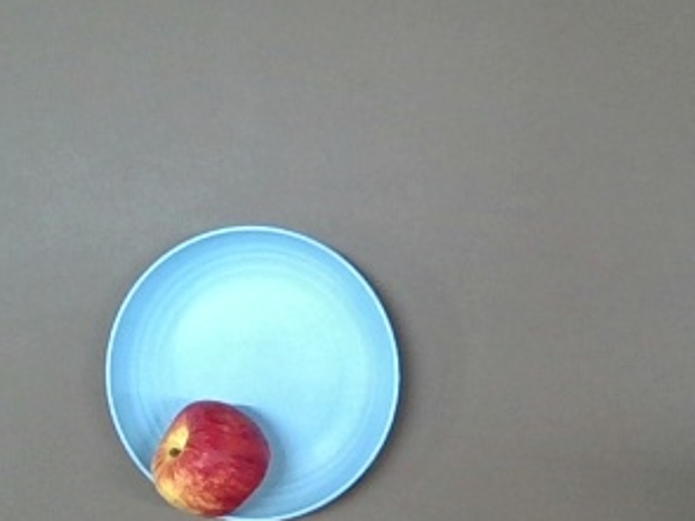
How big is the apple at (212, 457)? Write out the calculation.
Real span ≈ 7.2 cm
Opposite edges: (186, 509), (237, 408)
Span in pixels = √((237 - 186)² + (509 - 408)²) = 113 px
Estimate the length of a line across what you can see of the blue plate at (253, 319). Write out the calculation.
Real span ≈ 19.9 cm
Opposite edges: (124, 304), (384, 437)
Span in pixels = √((384 - 124)² + (437 - 304)²) = 292 px
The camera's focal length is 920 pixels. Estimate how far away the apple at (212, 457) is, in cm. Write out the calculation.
Depth = focal length · real span / span in pixels = 920 · 7.2 / 113 = 58.6 cm
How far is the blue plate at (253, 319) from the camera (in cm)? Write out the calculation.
Depth = focal length · real span / span in pixels = 920 · 19.9 / 292 = 62.7 cm
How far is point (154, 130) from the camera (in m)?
0.633
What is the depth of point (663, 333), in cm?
62.2
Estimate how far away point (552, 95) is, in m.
0.618
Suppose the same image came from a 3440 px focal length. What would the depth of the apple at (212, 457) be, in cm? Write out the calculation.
Depth = focal length · real span / span in pixels = 3440 · 7.2 / 113 = 219.2 cm
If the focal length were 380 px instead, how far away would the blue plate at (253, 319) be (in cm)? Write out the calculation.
Depth = focal length · real span / span in pixels = 380 · 19.9 / 292 = 25.9 cm
